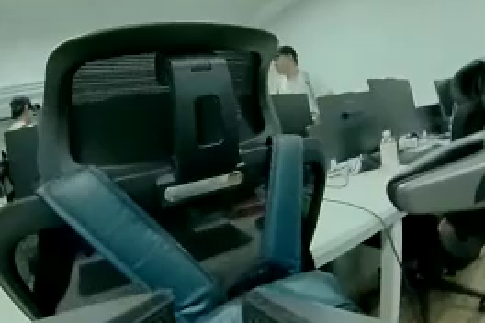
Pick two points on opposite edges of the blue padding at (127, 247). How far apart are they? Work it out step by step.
True size ≈ 5.7 cm
Endpoints: (114, 263), (152, 221)
Size in pixels = √((152 - 114)² + (263 - 221)²) = 57 px
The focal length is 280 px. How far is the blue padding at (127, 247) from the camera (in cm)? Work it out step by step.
Depth = focal length · true size / size in pixels = 280 · 5.7 / 57 = 28.0 cm
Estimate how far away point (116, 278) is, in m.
0.290
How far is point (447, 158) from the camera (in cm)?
20.6
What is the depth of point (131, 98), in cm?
29.5
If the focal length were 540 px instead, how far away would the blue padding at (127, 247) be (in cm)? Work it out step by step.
Depth = focal length · true size / size in pixels = 540 · 5.7 / 57 = 54.0 cm
